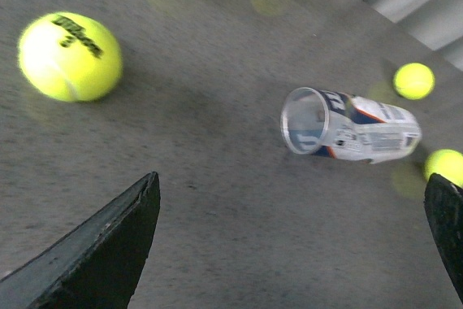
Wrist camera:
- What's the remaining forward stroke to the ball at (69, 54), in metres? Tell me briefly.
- 0.14 metres along the approach axis.
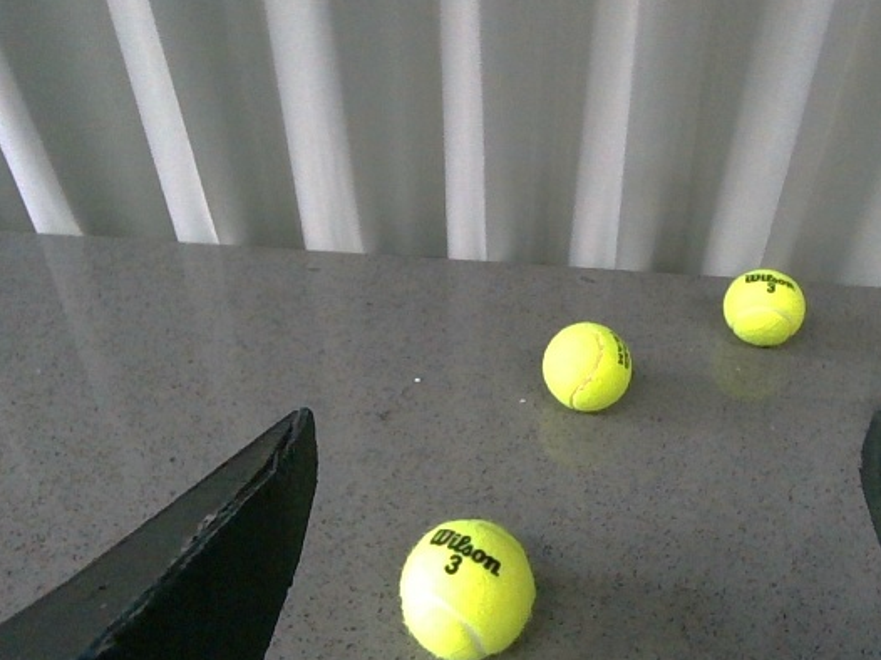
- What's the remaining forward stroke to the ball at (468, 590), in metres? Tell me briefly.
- 0.13 metres along the approach axis.
